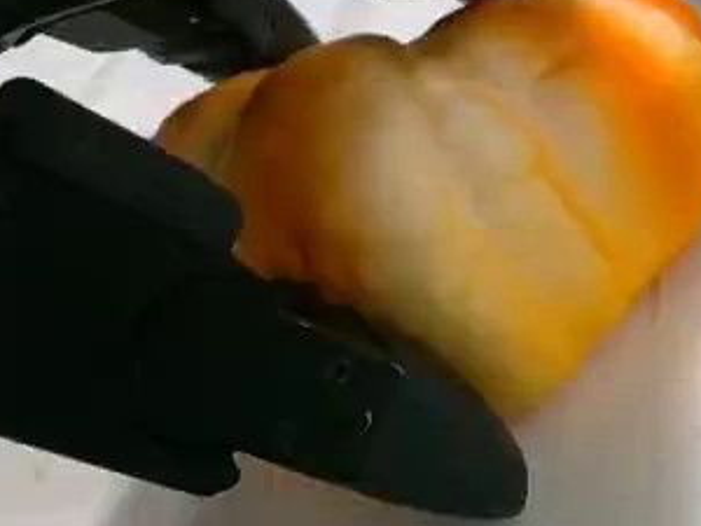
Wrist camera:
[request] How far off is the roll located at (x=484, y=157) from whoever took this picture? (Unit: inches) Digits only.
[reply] 4.8
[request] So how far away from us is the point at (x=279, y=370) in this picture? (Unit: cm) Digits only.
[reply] 9.9
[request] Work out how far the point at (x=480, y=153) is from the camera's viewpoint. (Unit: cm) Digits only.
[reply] 12.2
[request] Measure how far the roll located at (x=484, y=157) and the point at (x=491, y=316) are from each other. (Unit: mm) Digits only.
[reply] 21
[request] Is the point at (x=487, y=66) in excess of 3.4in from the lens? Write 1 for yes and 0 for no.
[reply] 1
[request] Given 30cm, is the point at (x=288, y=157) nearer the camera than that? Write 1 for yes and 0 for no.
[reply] 1
